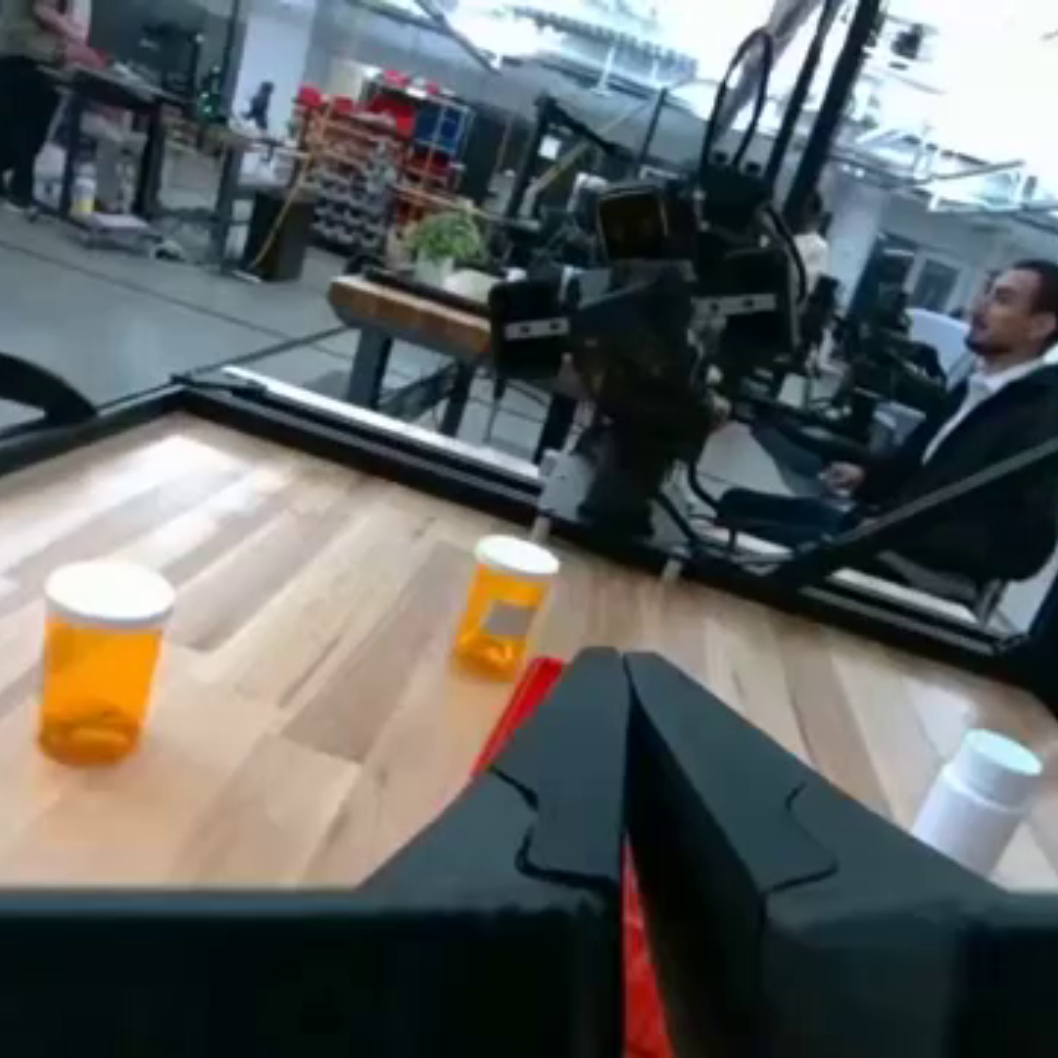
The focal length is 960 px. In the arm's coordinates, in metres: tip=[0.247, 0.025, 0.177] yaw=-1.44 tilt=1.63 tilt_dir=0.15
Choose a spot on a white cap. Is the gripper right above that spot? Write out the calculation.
White cap: pixel (104, 592)
Spot straight below the gripper: below the image
Error right in the image ≈ -0.145 m
Error up in the image ≈ 0.229 m
Image right, in the arm's axes = (cos(yaw), sin(yaw)) = (cos(-1.44), sin(-1.44)) = (0.130, -0.991)
Image up, in the arm's axes = (-sin(yaw), cos(yaw)) = (0.991, 0.130)
Move = error right × image right + error up × image up = -0.145 × (0.130, -0.991) + 0.229 × (0.991, 0.130) = (0.208, 0.173) m
Goal = tip + move = (0.247, 0.025) + (0.208, 0.173) = (0.455, 0.198) m
Distance to move = √(0.208² + 0.173²) = 0.271 m
Lined up (within 0.02 m)? 0.271 ≥ 0.02, so no
